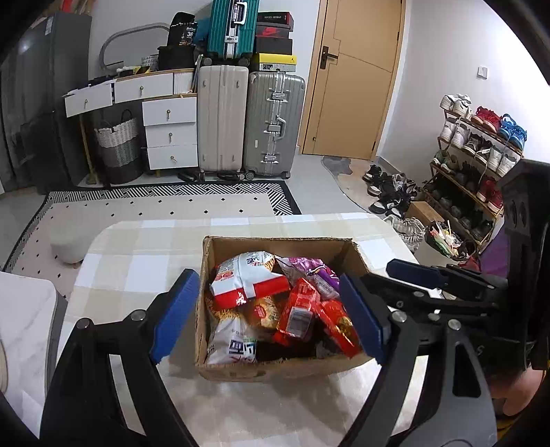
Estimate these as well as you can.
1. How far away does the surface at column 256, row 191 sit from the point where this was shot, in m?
1.369 meters or so.
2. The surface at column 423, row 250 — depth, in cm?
Estimated at 85.9 centimeters.
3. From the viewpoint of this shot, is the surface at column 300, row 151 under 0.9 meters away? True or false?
False
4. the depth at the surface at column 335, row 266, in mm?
It's 298 millimeters away.
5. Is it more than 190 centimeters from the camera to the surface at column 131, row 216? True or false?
False
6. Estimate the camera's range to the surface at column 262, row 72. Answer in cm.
About 106.3 centimeters from the camera.
